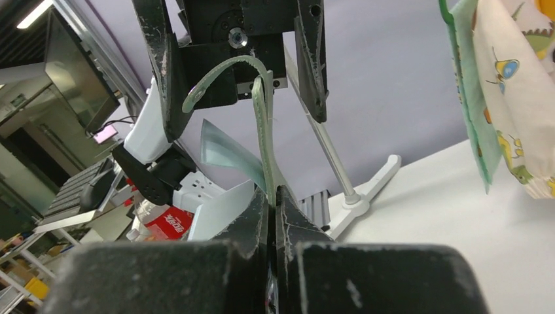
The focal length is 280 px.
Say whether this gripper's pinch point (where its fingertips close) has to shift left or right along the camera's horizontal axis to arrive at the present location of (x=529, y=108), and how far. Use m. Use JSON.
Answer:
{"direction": "right", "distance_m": 0.262}

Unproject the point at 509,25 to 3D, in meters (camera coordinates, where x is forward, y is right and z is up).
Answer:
(0.281, 0.233, 0.133)

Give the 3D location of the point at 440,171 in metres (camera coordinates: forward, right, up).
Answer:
(0.623, 0.363, -0.030)

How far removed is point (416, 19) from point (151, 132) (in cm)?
57.3

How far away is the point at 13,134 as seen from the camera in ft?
14.073

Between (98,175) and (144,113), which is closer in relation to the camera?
(144,113)

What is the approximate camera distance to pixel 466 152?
24.64 inches

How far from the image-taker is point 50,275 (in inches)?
141.10

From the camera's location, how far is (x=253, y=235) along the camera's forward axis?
81mm

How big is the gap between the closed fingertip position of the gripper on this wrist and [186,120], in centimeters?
8.8

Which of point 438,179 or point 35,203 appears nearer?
point 438,179

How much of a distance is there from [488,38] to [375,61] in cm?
35.5

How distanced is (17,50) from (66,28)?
4275mm

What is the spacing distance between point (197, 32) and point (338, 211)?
562mm

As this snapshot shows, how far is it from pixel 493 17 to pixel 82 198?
0.715 metres

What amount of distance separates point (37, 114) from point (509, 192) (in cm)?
571.9

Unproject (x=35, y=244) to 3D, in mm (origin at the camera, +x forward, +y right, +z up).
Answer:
(3984, -3415, -1236)

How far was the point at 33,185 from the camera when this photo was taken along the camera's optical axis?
4.376 metres

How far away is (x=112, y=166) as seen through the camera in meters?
0.628

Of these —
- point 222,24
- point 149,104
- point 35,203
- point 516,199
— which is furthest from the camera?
point 35,203

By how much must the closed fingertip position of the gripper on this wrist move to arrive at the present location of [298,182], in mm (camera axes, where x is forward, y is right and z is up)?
(671, 65, -53)

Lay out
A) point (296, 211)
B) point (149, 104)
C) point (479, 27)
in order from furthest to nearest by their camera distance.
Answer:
point (149, 104), point (479, 27), point (296, 211)

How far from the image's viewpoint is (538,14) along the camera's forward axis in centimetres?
29.7

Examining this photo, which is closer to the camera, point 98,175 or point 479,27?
point 479,27

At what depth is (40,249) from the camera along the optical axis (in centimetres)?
402.5

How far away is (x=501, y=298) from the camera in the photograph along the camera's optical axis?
0.369m

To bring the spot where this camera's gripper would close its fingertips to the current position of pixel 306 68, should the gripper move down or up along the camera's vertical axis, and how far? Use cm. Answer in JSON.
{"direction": "up", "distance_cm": 7.4}
